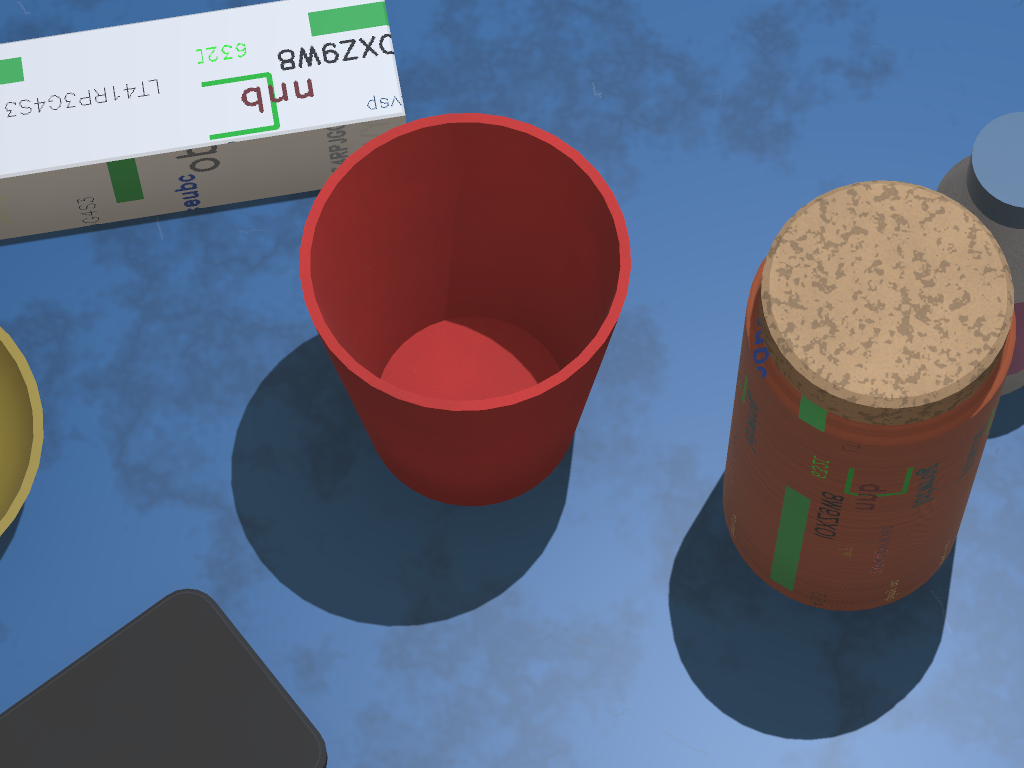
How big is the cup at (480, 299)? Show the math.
Actual span ≈ 9.0 cm
Edge pixels: (337, 371), (625, 227)
Apparent span = sqrt((625 - 337)^2 + (371 - 227)^2) = 322 px
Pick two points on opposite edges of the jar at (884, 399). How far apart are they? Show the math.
Actual span ≈ 6.9 cm
Edge pixels: (738, 368), (991, 422)
Apparent span = sqrt((991 - 738)^2 + (422 - 368)^2) = 259 px
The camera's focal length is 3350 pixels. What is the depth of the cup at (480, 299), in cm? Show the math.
Distance = focal length * actual span / apparent span = 3350 * 9.0 / 322 = 93.6 cm
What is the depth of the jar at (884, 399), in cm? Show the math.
Distance = focal length * actual span / apparent span = 3350 * 6.9 / 259 = 89.2 cm
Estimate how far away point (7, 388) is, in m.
1.008
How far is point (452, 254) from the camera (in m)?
0.999
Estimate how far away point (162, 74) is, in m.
1.022
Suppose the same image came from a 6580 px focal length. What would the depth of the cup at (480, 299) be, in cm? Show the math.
Distance = focal length * actual span / apparent span = 6580 * 9.0 / 322 = 183.9 cm
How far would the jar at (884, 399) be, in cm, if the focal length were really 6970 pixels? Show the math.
Distance = focal length * actual span / apparent span = 6970 * 6.9 / 259 = 185.7 cm
